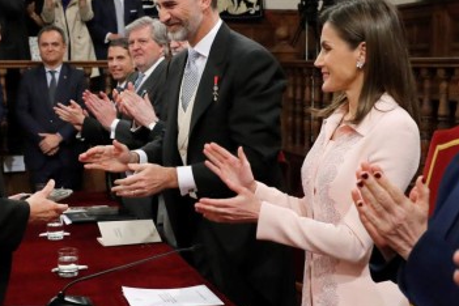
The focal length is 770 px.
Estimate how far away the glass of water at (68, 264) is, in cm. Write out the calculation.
Opposite edges: (67, 247), (67, 277)
Actual size: about 10.2 cm
Size in the image = 277 - 247 = 30 px
Distance from the camera = focal length * actual size / size in the image = 770 * 10.2 / 30 = 261.8 cm
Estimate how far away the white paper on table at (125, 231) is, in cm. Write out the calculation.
Opposite edges: (97, 239), (160, 235)
Actual size: about 25.0 cm
Size in the image = sqrt((160 - 97)^2 + (239 - 235)^2) = 63 px
Distance from the camera = focal length * actual size / size in the image = 770 * 25.0 / 63 = 305.6 cm
